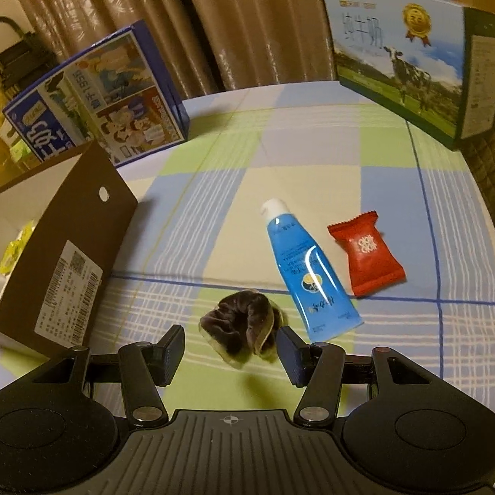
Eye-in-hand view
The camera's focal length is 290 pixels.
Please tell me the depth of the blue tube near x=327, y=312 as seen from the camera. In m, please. 0.224 m.
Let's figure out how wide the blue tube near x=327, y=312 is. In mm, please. 42 mm.
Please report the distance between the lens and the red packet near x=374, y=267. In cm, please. 21.6 cm.
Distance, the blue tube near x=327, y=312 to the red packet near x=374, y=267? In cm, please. 5.5 cm.
